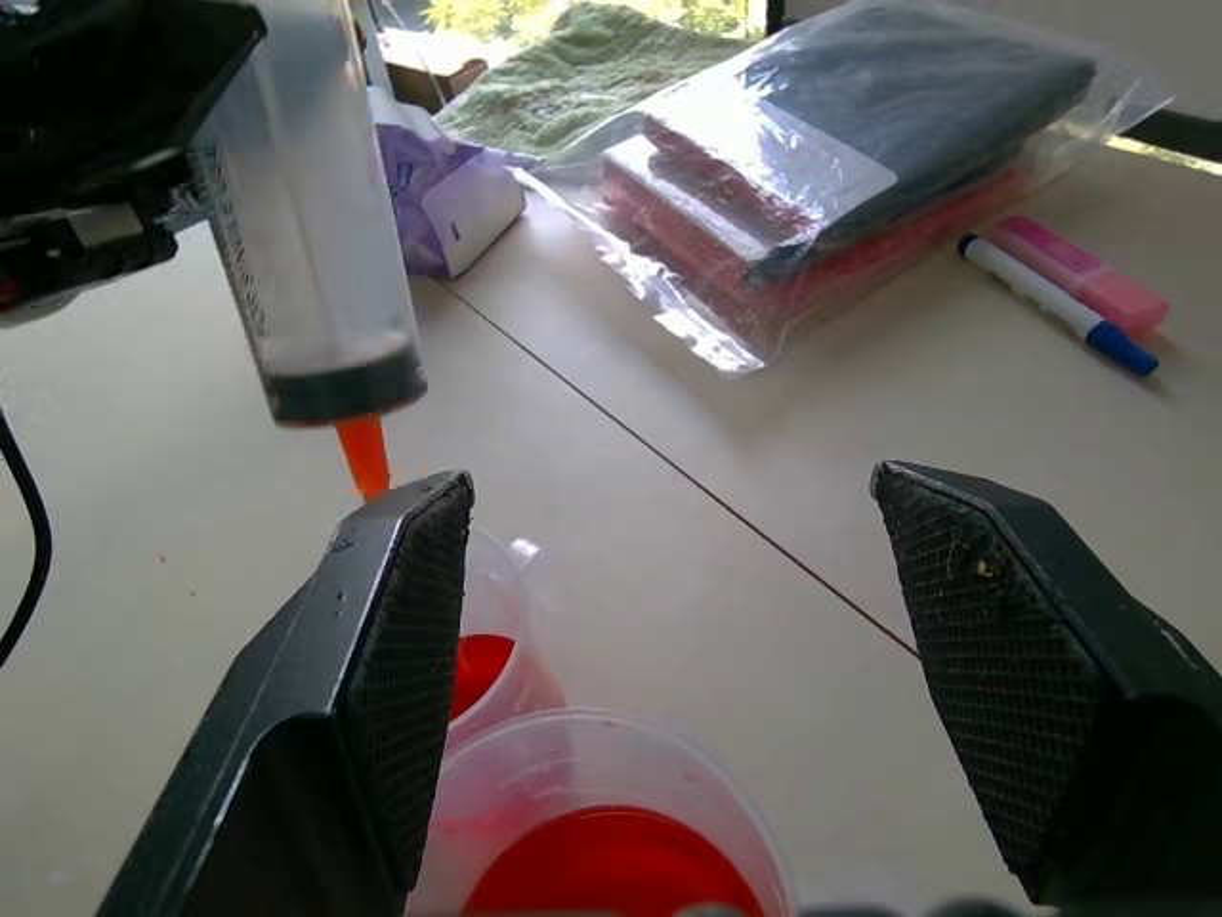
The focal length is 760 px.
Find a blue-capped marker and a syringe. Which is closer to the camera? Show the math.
Blue-capped marker: at (1100, 335), depth ~ 36.1 cm
Syringe: at (281, 151), depth ~ 14.5 cm
Comparison: 14.5 < 36.1
Closer: syringe
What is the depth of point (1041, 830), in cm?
6.7
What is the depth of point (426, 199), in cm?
46.1
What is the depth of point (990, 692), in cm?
7.4
